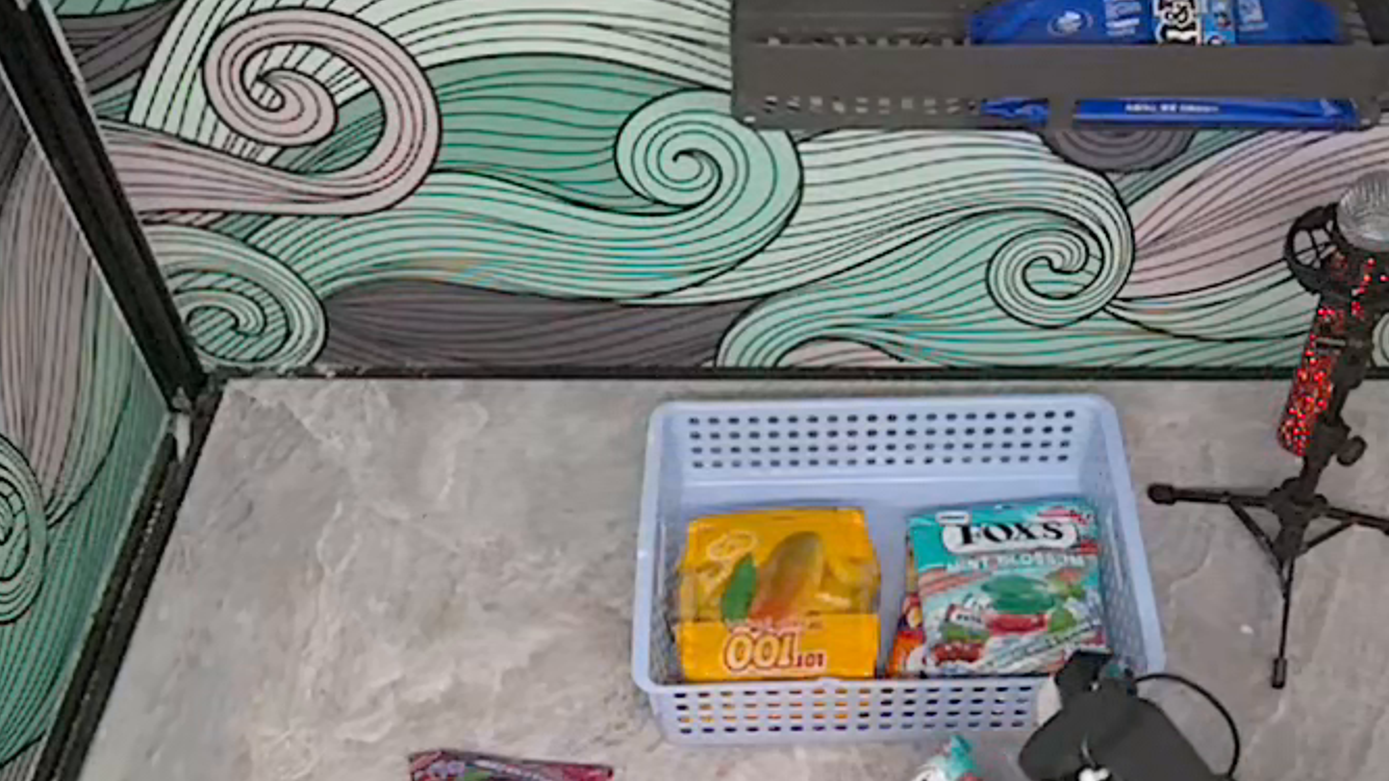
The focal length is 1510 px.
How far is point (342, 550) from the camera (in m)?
1.124
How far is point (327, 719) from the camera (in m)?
1.030
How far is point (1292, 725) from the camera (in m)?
1.031
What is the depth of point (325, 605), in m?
1.088
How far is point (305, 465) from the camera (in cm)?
118.0
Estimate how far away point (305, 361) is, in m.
1.268
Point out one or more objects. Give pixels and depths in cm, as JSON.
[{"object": "red microphone on tripod", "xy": [1371, 253], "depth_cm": 96.2}, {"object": "blue package on shelf", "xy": [1269, 11], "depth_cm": 93.9}]
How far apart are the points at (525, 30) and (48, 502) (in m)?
0.481
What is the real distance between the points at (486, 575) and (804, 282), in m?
0.340
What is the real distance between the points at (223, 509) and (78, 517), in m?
0.102
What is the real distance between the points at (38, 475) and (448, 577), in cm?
29.2
